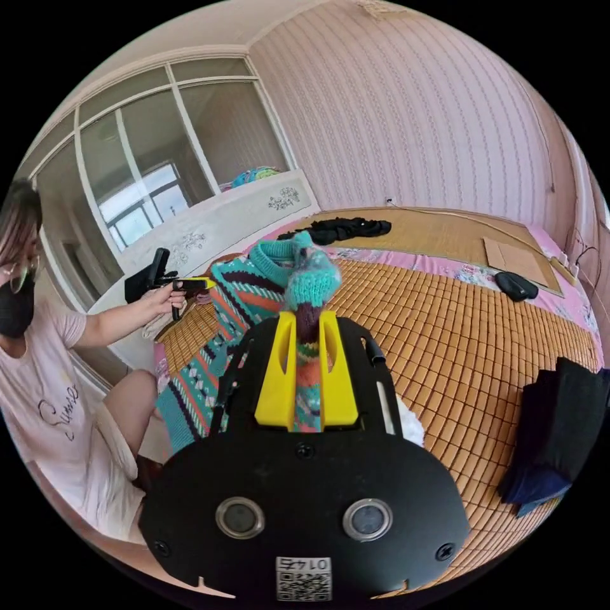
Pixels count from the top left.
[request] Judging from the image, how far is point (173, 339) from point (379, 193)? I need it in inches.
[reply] I get 71.0 in.
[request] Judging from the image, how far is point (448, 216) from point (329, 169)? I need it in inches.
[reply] I get 46.0 in.
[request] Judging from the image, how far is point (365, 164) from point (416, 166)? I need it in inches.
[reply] I get 17.1 in.
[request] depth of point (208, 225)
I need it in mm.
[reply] 1132 mm or so.
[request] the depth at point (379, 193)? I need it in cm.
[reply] Looks like 128.3 cm.
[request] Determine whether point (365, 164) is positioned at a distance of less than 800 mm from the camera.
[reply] No
